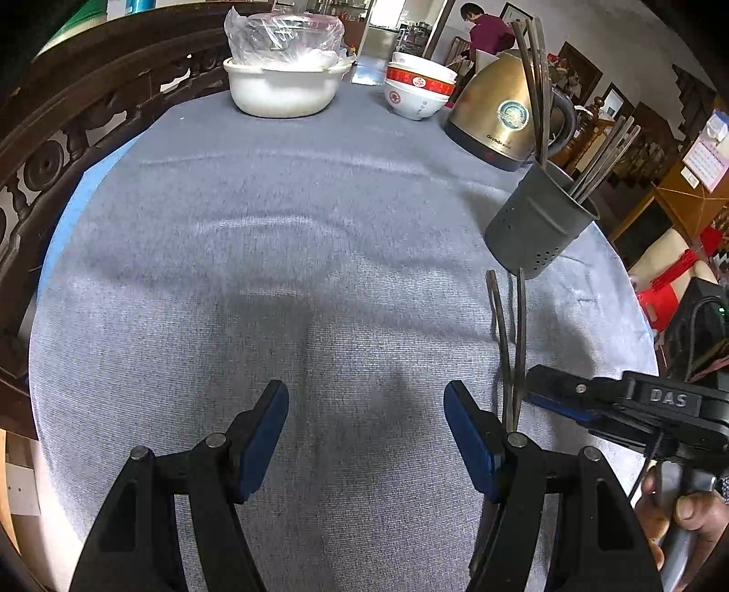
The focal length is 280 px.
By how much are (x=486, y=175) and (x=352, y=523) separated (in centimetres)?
43.4

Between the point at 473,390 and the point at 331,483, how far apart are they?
108 millimetres

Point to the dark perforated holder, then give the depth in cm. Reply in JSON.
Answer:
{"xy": [538, 232], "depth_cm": 20.0}

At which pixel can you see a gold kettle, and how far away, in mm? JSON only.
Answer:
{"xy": [496, 119], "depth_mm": 315}

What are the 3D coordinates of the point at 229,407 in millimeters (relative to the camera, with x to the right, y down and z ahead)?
(-72, 51, 132)

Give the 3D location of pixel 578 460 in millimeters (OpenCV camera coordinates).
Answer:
(69, 48, 61)

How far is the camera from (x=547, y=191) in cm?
17.4

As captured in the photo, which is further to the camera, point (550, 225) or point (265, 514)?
point (550, 225)

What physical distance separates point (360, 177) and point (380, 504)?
27.5cm

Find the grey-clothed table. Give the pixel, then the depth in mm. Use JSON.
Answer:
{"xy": [227, 254], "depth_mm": 177}

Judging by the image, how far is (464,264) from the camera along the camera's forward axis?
0.230m

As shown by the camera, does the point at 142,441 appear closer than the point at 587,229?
Yes

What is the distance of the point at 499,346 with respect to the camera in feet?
0.642

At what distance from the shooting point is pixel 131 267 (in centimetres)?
15.0

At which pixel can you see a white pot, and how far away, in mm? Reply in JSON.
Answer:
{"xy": [286, 86], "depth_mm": 251}

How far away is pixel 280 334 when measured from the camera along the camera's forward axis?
0.160 m

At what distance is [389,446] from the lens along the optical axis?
0.143 metres

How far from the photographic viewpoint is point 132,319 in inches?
5.32

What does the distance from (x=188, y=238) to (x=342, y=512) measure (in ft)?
0.683

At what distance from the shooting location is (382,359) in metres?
0.168

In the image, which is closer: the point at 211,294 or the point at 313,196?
the point at 211,294
